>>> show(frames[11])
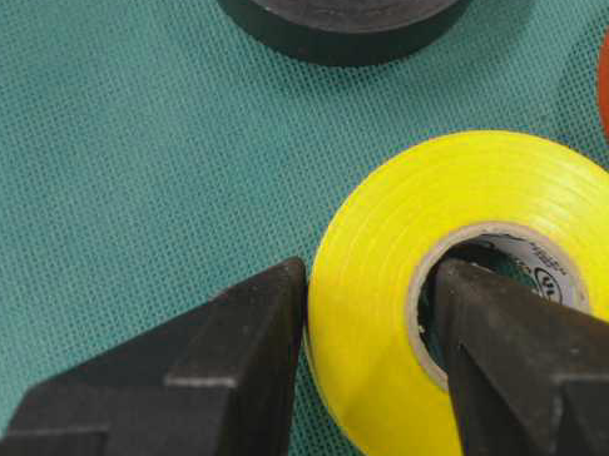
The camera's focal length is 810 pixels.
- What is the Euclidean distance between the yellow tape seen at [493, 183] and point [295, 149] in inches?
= 1.7
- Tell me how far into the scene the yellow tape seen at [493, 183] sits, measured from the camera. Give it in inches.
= 6.6
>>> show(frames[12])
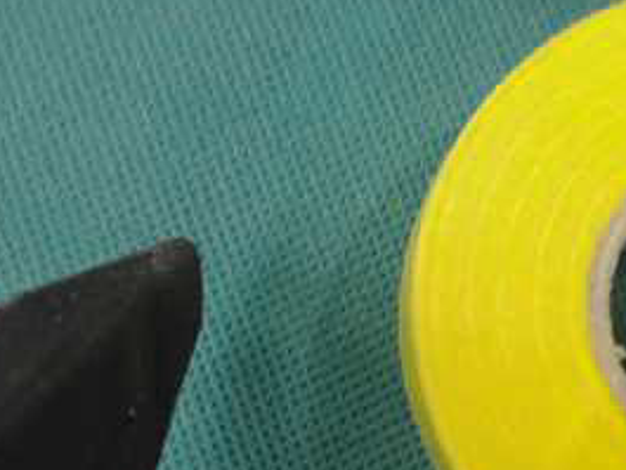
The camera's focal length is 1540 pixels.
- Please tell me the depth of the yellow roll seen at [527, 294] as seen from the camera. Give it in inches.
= 6.5
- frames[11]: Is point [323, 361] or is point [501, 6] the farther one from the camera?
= point [501, 6]
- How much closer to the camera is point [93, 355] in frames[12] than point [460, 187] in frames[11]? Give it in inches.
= 2.0
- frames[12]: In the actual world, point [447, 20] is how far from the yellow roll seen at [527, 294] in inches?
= 1.6
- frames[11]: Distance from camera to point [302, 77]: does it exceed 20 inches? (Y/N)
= N
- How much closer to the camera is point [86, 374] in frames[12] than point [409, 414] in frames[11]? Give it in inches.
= 1.9
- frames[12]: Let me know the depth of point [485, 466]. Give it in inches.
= 6.3
